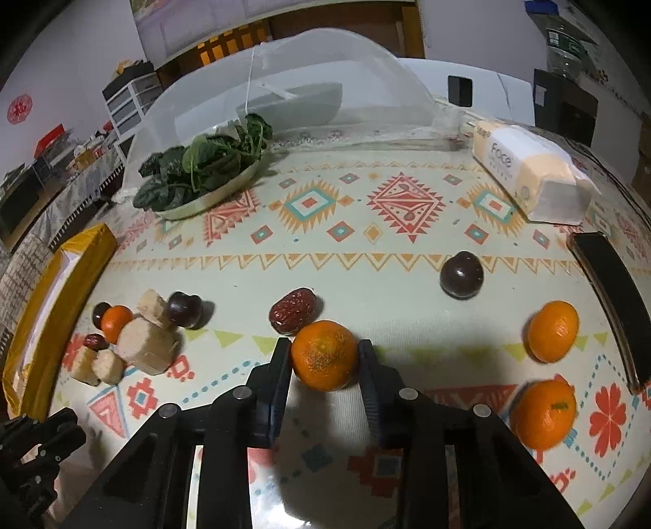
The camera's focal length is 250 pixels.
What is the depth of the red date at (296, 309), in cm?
14.9
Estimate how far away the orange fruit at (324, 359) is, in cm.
12.0
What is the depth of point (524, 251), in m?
0.15
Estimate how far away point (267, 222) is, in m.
0.23
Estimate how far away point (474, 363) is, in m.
0.12
